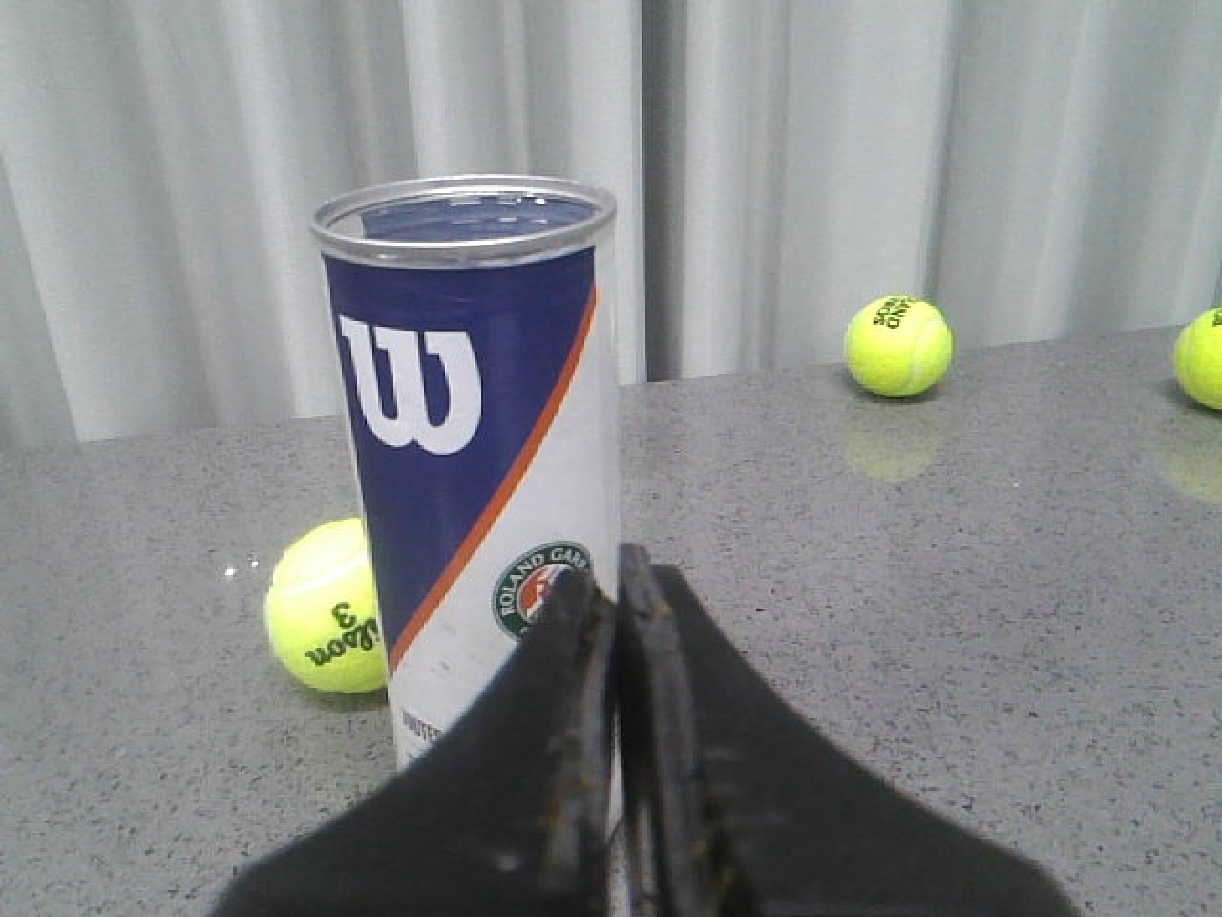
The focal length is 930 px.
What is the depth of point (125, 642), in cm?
41.6
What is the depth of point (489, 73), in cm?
58.3
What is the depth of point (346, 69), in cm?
57.7
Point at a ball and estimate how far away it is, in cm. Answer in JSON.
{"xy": [898, 342], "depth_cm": 59.0}
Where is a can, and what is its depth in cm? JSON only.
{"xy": [468, 281], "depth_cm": 20.0}
